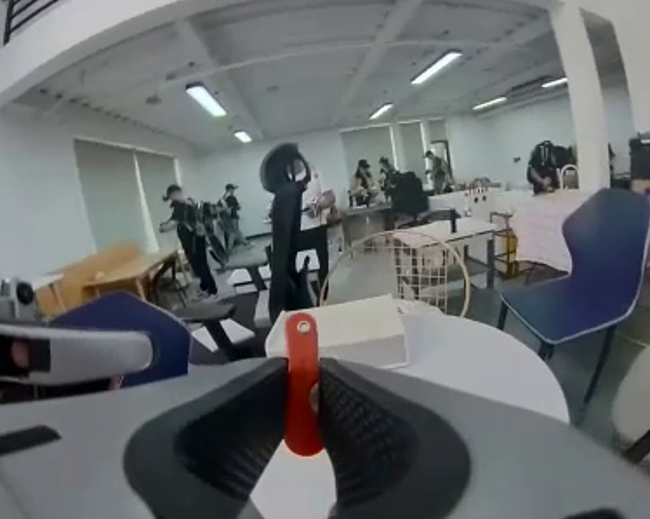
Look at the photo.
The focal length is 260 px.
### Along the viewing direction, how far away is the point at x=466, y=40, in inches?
98.8 inches

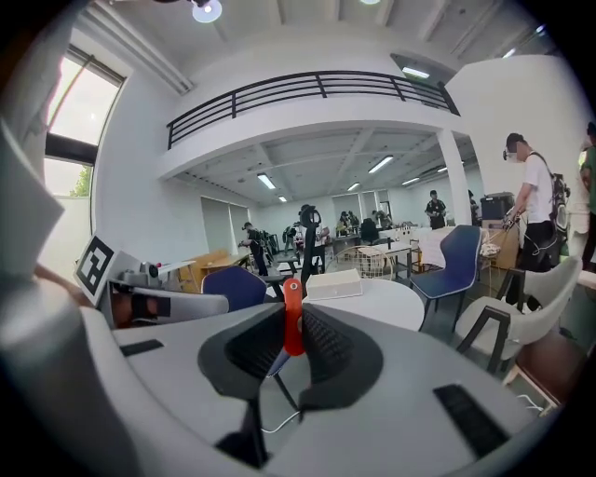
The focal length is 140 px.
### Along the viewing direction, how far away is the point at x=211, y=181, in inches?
134.0 inches

